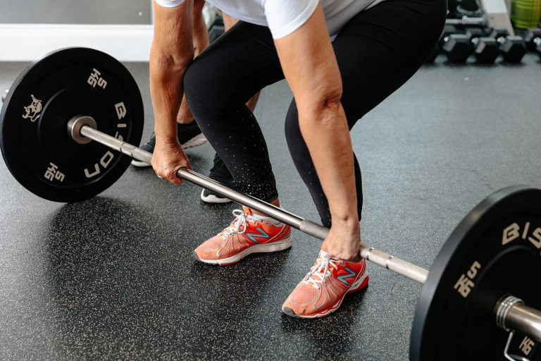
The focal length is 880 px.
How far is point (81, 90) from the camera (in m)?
2.411
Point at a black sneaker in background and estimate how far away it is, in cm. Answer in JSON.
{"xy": [184, 137], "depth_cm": 280.5}
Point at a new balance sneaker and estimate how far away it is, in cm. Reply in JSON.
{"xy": [244, 239], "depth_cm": 223.5}
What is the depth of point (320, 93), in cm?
166.2
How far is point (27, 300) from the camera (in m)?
2.084
